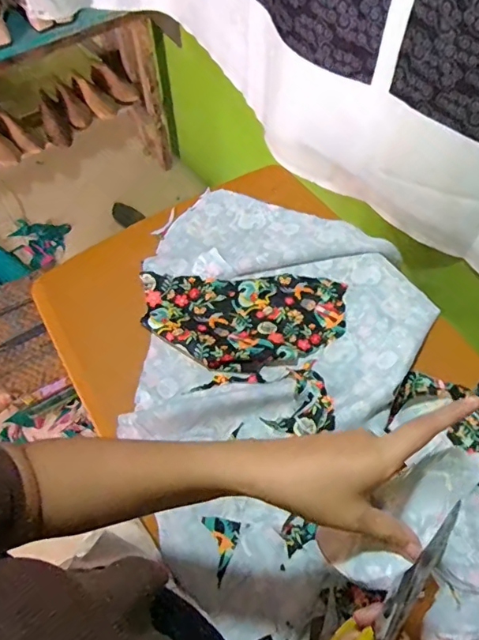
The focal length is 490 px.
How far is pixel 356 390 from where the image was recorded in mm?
654

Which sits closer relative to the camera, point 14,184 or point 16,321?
point 16,321

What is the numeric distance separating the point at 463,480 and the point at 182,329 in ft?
1.318

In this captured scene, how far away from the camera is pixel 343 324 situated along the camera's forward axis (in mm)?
699

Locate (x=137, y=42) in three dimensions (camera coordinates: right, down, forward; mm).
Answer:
(-275, -751, 1309)

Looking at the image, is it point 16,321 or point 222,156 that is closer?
point 16,321

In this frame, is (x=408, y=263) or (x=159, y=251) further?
(x=408, y=263)

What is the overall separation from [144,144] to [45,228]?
1.474ft

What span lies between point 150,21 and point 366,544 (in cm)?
135.6

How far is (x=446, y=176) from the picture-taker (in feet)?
2.480

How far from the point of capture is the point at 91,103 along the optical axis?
151.2cm

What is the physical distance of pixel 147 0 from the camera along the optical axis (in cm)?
120.0

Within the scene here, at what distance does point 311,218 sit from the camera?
30.60 inches

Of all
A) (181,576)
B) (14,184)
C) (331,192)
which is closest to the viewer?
(181,576)

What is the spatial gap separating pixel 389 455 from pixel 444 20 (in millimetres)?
558

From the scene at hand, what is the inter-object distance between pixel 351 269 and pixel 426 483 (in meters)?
0.463

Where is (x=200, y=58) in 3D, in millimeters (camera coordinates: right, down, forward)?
(-112, -759, 1408)

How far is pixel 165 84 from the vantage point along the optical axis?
1448 mm

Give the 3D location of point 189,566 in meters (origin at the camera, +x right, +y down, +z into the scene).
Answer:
(-0.056, 0.280, 0.556)

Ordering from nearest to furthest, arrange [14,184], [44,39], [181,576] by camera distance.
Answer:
[181,576], [44,39], [14,184]

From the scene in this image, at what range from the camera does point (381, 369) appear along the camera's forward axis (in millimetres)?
654

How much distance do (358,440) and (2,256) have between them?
152.1 cm

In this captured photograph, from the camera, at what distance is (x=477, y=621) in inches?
20.70
